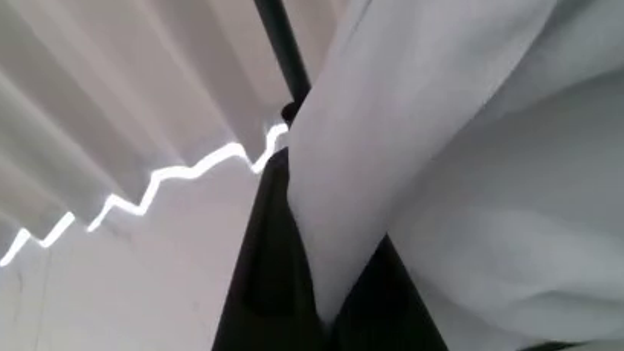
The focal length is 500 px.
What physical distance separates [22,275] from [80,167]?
1.389 feet

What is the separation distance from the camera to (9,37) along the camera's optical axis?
39.76 inches

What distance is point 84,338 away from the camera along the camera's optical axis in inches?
49.24

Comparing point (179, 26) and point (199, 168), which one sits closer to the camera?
point (179, 26)

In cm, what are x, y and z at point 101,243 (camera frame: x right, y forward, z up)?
(-63.6, 142.3, -20.6)

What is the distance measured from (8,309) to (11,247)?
209mm

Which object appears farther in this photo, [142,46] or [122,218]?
[122,218]

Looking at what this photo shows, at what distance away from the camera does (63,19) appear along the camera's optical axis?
1019mm

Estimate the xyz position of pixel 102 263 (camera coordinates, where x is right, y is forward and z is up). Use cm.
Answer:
(-61.2, 137.9, -25.8)

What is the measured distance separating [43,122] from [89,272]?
0.461 meters

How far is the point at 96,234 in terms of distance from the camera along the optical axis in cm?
144.8

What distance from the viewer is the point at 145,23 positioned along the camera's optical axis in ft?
3.530

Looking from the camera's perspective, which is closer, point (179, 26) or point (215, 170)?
point (179, 26)

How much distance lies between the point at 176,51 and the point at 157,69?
3.09 inches

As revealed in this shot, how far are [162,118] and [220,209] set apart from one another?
0.303 metres

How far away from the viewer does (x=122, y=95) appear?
3.970 ft

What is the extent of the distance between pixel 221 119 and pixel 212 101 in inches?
2.70

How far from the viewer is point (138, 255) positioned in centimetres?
136.3

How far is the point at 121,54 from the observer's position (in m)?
1.118

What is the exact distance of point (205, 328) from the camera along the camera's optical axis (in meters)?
1.172

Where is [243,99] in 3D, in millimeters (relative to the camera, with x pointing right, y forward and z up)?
(-189, 1320, 203)
